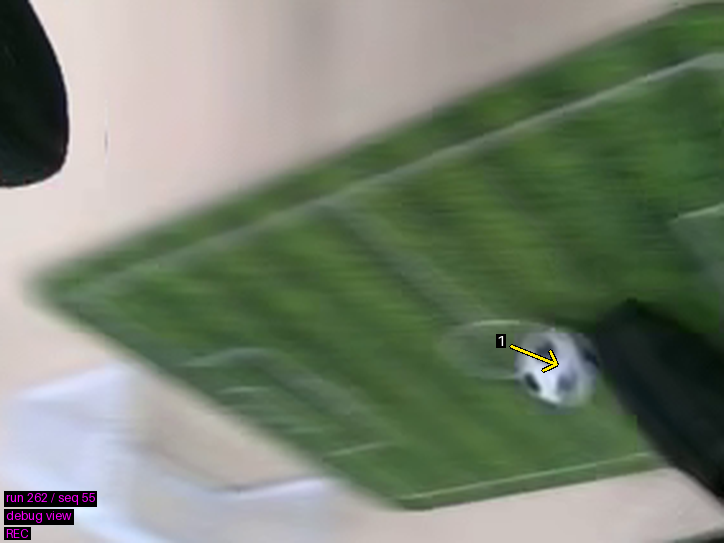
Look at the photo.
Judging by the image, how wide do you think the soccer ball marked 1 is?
about 2.3 cm
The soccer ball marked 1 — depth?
about 28.1 cm
